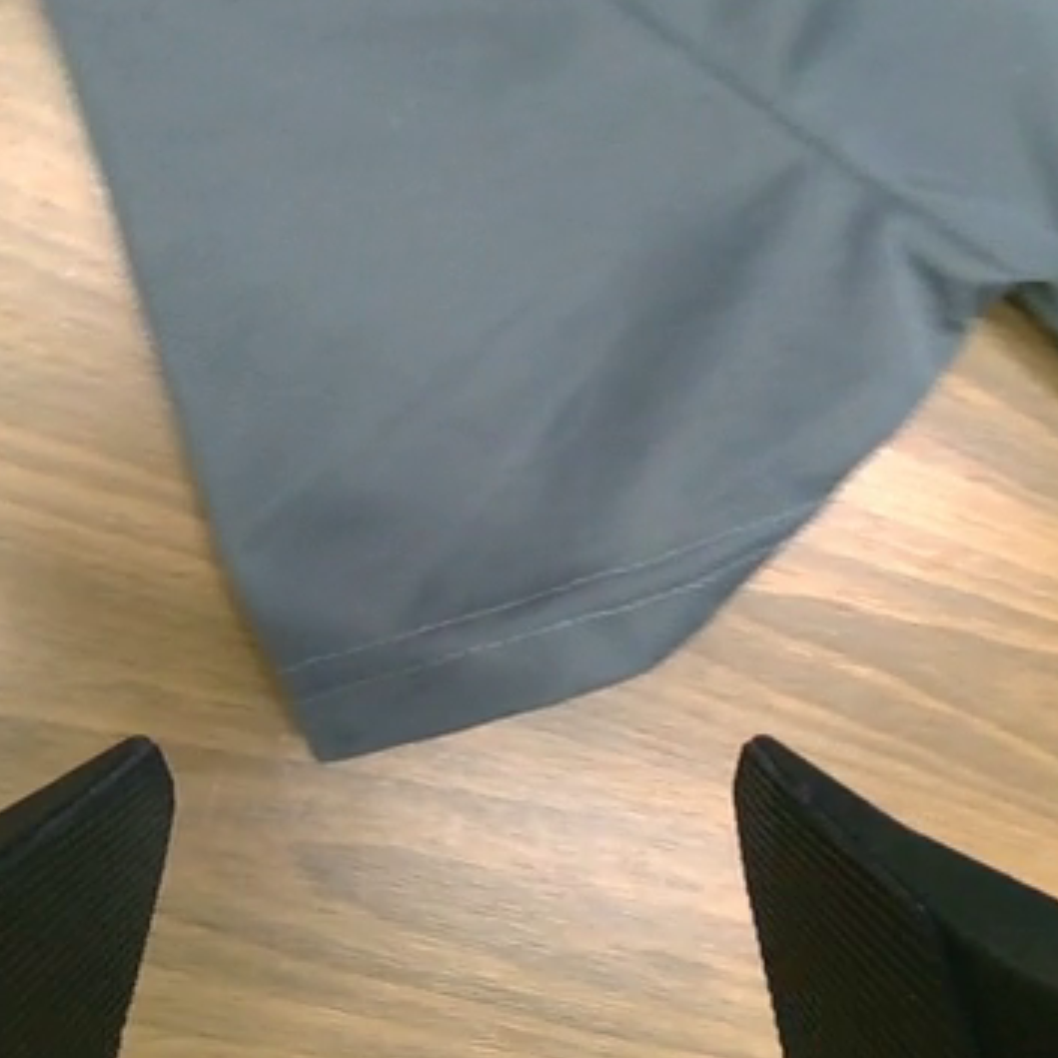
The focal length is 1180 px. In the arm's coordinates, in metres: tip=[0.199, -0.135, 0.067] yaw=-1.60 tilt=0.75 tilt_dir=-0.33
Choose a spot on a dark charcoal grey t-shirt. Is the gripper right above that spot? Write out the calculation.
Dark charcoal grey t-shirt: at (561, 220)
Where the gripper would land: (380, 691)
Gap right in the picture: about 0.034 m
Gap up in the picture: about 0.078 m
Picture right, in the arm's axes = (cos(yaw), sin(yaw)) = (cos(-1.60), sin(-1.60)) = (-0.029, -1.000)
Picture up, in the arm's axes = (-sin(yaw), cos(yaw)) = (1.000, -0.029)
Move = gap right * picture right + gap up * picture up = 0.034 * (-0.029, -1.000) + 0.078 * (1.000, -0.029) = (0.077, -0.036) m
Goal = tip + move = (0.199, -0.135) + (0.077, -0.036) = (0.276, -0.171) m
Length of the move = sqrt(0.077^2 + (-0.036)^2) = 0.085 m
Lined up (within 0.02 m)? 0.085 >= 0.02, so no
